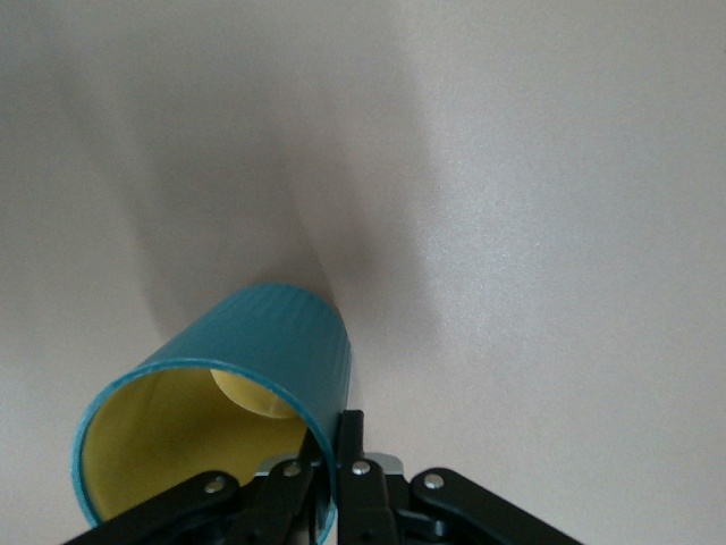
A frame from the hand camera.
Query: What depth does the camera see point (x=310, y=38) at (centimetres)? Reply in plain English.
Result: Depth: 18.6 cm.
Query: I'm checking: the cup near (x=221, y=410) further than 30 cm from the camera? Yes or no? Write "None" for anything that's not in the picture.
Result: no
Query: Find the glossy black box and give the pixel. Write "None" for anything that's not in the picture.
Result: None
